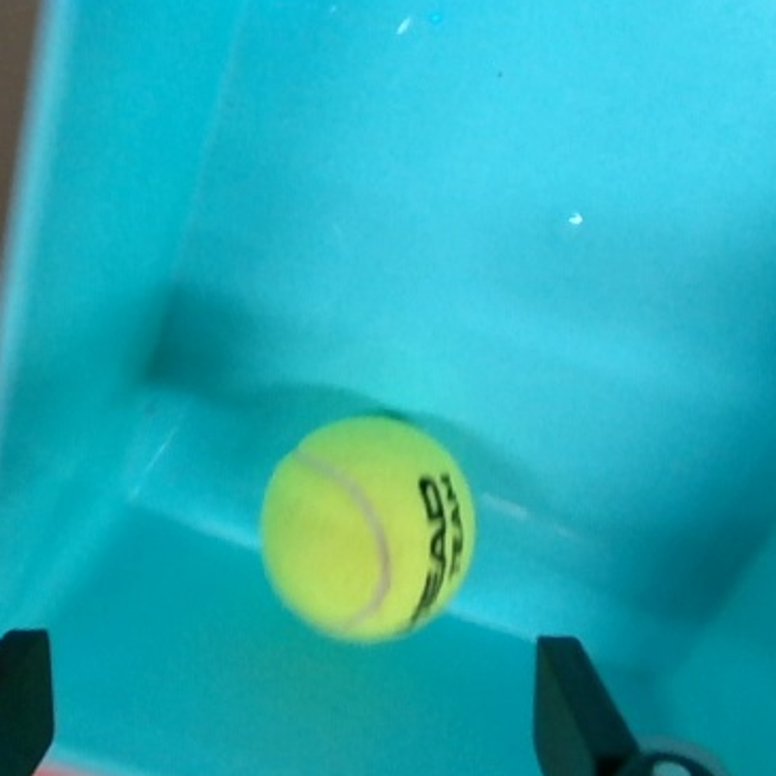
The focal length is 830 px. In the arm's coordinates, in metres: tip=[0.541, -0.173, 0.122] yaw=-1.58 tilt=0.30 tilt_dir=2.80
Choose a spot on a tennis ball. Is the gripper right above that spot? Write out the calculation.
Tennis ball: at (365, 521)
Going straight down, the gripper lands at: (342, 445)
Error right in the picture ≈ 0.008 m
Error up in the picture ≈ -0.014 m
Picture right, in the arm's axes = (cos(yaw), sin(yaw)) = (cos(-1.58), sin(-1.58)) = (-0.009, -1.000)
Picture up, in the arm's axes = (-sin(yaw), cos(yaw)) = (1.000, -0.009)
Move = error right × picture right + error up × picture up = 0.008 × (-0.009, -1.000) + (-0.014) × (1.000, -0.009) = (-0.014, -0.008) m
New position = tip + move = (0.541, -0.173) + (-0.014, -0.008) = (0.527, -0.181) m
Length of the move = √((-0.014)² + (-0.008)²) = 0.016 m
Lined up (within 0.02 m)? 0.016 < 0.02, so yes
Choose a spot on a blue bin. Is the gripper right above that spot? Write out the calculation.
Blue bin: at (602, 158)
Going straight down, the gripper lands at: (342, 445)
Error right in the picture ≈ 0.073 m
Error up in the picture ≈ 0.078 m
Picture right, in the arm's axes = (cos(yaw), sin(yaw)) = (cos(-1.58), sin(-1.58)) = (-0.009, -1.000)
Picture up, in the arm's axes = (-sin(yaw), cos(yaw)) = (1.000, -0.009)
Move = error right × picture right + error up × picture up = 0.073 × (-0.009, -1.000) + 0.078 × (1.000, -0.009) = (0.077, -0.074) m
New position = tip + move = (0.541, -0.173) + (0.077, -0.074) = (0.618, -0.247) m
Length of the move = √(0.077² + (-0.074)²) = 0.107 m
Lined up (within 0.02 m)? 0.107 ≥ 0.02, so no
